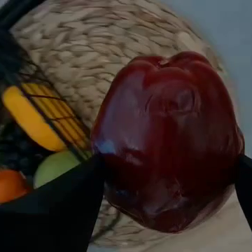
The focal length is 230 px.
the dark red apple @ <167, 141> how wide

6.1 centimetres

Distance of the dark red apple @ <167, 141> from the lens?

8.8 centimetres

